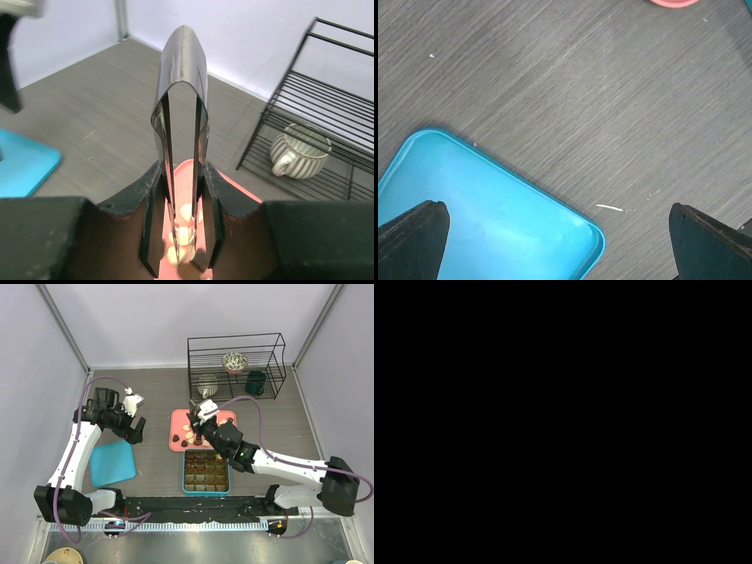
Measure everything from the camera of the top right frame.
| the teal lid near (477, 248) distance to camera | 323 mm. |
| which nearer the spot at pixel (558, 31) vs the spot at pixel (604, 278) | The spot at pixel (558, 31). |
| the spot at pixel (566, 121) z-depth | 309 mm. |
